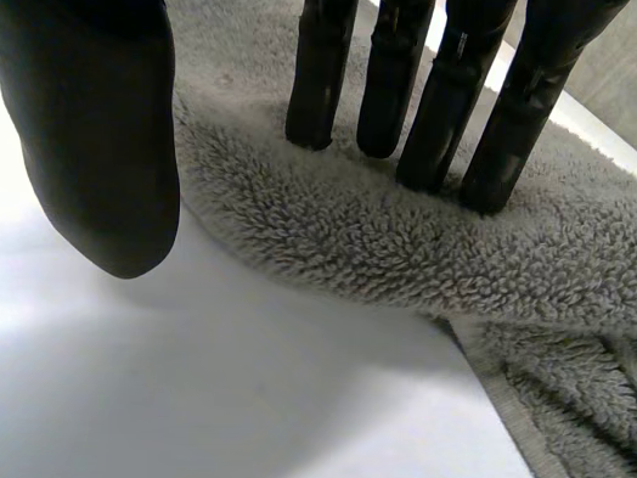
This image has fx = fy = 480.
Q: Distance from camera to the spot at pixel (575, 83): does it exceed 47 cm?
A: yep
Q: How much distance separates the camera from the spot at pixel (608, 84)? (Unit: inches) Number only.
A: 24.7
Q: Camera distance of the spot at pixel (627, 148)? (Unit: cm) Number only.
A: 60.3
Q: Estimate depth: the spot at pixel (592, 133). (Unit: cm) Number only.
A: 58.7
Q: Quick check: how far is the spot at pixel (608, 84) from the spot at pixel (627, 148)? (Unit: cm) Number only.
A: 9.4
